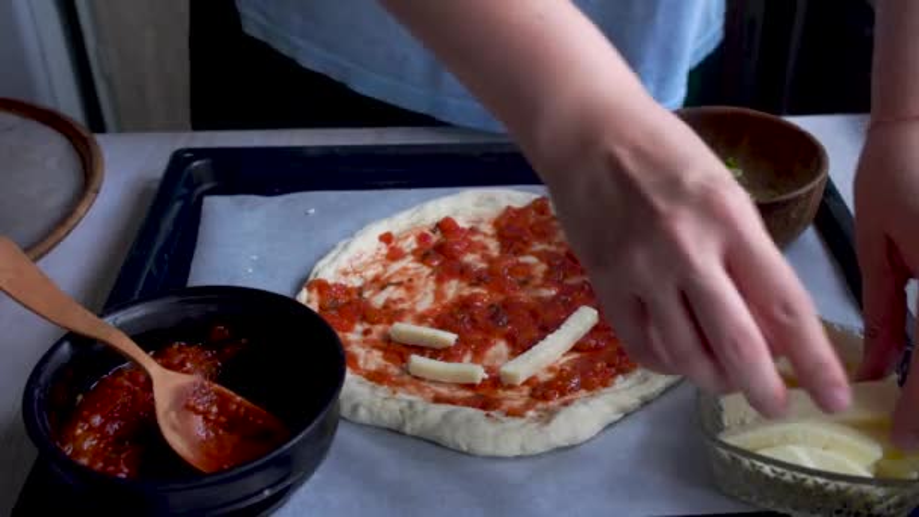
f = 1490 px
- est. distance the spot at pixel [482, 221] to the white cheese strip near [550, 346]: 174 mm.
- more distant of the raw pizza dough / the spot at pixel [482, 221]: The spot at pixel [482, 221].
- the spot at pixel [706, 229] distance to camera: 661 mm.
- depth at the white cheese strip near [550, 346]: 978 mm.
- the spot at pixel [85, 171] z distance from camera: 1099 mm.
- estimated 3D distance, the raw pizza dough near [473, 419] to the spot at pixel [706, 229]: 296 mm.
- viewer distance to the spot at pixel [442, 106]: 1177 mm.
